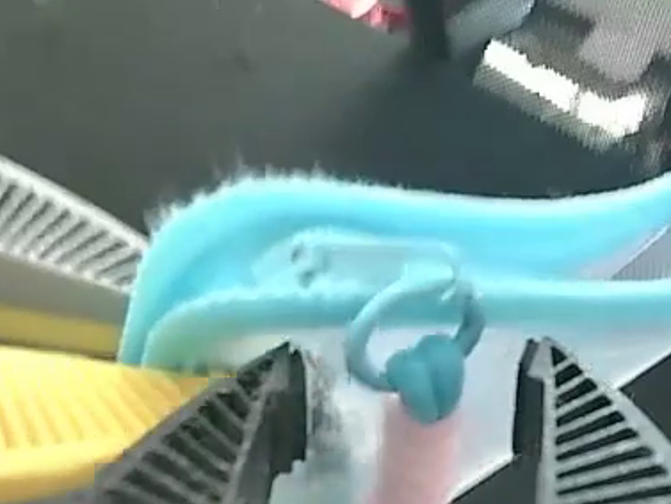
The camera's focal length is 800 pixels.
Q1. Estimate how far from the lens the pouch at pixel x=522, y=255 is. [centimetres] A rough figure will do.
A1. around 14 centimetres

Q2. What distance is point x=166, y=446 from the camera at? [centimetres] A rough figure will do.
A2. around 10 centimetres

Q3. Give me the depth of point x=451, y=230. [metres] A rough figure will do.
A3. around 0.14 metres

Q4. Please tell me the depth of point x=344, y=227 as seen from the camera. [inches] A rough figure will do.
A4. around 5 inches

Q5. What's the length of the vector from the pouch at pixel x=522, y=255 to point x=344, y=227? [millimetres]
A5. around 35 millimetres

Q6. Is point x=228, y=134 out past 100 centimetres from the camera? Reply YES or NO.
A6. NO

